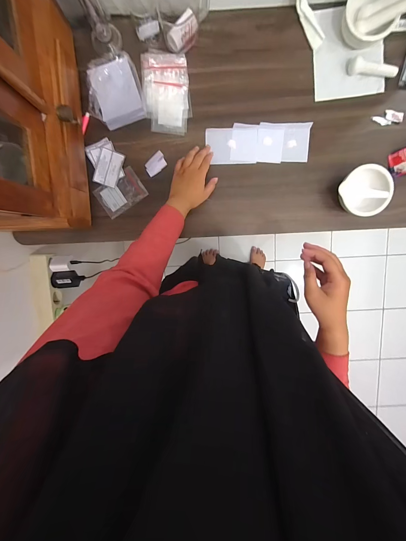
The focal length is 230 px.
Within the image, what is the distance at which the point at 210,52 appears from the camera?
18.60 inches

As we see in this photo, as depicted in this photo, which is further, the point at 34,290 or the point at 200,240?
the point at 200,240

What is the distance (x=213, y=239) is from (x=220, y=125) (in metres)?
0.79

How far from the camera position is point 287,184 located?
20.39 inches

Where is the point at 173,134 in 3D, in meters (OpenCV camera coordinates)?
(-0.063, -0.292, 0.501)

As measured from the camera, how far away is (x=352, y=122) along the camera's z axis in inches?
19.48

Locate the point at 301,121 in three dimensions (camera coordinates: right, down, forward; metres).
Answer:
(0.211, -0.318, 0.499)

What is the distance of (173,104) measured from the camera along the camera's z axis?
488 mm

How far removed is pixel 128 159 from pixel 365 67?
513 mm

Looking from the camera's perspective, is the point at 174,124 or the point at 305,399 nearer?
the point at 305,399

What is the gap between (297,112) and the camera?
0.50 m

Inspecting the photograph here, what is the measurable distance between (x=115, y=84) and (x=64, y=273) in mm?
438

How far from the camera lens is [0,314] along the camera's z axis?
1.671ft

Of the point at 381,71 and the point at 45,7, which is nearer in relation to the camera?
the point at 45,7

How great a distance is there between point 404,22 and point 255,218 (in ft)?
1.56

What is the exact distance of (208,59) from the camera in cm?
47.3

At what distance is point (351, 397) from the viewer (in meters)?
0.20

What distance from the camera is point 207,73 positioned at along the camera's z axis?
0.48 meters

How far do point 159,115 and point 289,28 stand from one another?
31.5 cm

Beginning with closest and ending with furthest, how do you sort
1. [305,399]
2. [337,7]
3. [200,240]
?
[305,399]
[337,7]
[200,240]

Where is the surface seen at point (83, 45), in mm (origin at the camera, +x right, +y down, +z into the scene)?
(-252, -473, 492)

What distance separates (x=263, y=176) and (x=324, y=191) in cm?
13.8

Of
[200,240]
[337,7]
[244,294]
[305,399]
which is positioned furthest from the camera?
[200,240]
